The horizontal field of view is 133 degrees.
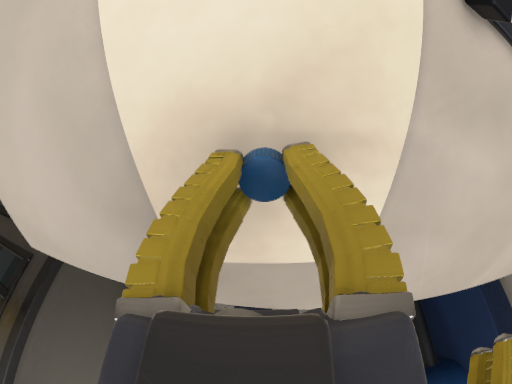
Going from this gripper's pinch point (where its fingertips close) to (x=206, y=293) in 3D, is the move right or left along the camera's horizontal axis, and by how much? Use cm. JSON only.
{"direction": "left", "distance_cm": 2.9}

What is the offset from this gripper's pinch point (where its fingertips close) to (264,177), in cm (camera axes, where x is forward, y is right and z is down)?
(-1.0, -0.1, 0.0)

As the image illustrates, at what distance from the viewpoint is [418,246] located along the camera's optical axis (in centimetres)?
30.1

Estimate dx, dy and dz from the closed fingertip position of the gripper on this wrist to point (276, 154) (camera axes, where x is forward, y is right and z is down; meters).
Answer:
(-0.011, 0.007, -0.014)

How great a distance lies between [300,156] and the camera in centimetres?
11.9

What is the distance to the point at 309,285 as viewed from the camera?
372mm

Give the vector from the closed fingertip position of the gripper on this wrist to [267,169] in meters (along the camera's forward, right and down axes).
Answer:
(-0.013, 0.001, -0.005)

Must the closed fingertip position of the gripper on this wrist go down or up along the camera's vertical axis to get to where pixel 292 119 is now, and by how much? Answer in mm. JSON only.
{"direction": "up", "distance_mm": 52}

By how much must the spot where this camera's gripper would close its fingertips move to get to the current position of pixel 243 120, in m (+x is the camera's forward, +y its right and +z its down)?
(0.034, -0.017, -0.052)

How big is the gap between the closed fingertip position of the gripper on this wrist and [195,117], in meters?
0.088

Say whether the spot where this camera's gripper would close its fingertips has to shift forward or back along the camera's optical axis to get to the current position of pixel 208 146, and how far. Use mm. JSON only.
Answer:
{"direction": "forward", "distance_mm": 51}

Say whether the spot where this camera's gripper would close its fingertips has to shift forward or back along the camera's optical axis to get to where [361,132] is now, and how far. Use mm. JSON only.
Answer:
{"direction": "forward", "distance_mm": 33}

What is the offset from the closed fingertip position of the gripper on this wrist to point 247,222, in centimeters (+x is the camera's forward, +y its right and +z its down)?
(11.0, -1.6, 4.5)

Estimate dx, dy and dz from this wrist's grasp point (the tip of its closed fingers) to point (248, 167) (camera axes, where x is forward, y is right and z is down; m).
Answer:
(-0.013, -0.011, -0.006)

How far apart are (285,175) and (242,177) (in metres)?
0.027

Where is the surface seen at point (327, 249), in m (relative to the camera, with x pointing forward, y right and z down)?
(0.077, 0.027, 0.021)

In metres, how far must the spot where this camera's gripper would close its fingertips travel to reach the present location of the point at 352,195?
0.069

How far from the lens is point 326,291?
0.285 feet

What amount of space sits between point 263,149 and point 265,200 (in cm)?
3.4
